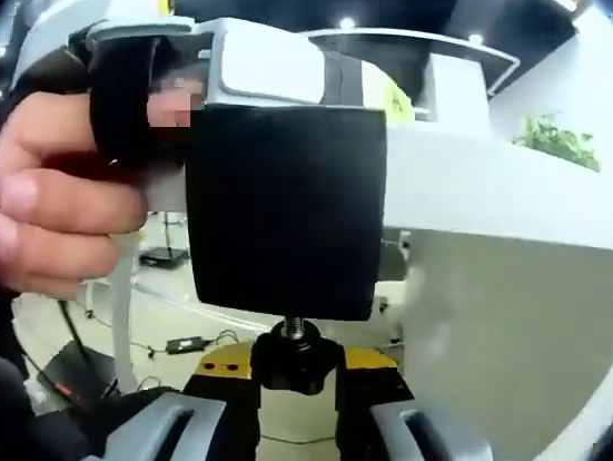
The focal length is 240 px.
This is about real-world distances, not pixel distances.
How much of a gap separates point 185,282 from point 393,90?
1.760 meters

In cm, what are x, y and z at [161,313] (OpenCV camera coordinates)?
(-82.0, 47.4, 109.9)

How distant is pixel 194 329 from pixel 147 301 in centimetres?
46.9

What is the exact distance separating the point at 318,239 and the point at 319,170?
16mm

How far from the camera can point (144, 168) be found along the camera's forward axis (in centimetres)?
7.0

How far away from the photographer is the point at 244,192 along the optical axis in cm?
5.4

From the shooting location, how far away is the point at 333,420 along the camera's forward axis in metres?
0.595

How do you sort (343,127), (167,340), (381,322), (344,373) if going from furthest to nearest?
(381,322) → (167,340) → (344,373) → (343,127)

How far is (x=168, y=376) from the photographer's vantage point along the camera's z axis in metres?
0.674

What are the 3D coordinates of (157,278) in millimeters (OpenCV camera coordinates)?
(-1134, 371, 1513)

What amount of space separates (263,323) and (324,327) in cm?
31.7

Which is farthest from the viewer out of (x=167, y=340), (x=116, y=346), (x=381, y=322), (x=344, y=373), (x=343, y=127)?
(x=381, y=322)

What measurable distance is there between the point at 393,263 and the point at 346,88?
919 millimetres

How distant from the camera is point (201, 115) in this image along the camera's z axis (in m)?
0.051

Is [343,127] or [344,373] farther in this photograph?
[344,373]

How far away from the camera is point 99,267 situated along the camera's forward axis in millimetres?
57

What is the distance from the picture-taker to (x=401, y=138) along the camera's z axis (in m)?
0.049

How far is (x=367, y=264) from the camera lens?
5.5 cm

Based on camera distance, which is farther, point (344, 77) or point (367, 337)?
point (367, 337)

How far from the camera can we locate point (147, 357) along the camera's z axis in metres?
0.736

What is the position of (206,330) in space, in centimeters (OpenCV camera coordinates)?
(-49.7, 49.9, 102.8)

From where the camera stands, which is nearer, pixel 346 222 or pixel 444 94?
pixel 346 222

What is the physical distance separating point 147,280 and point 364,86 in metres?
1.907
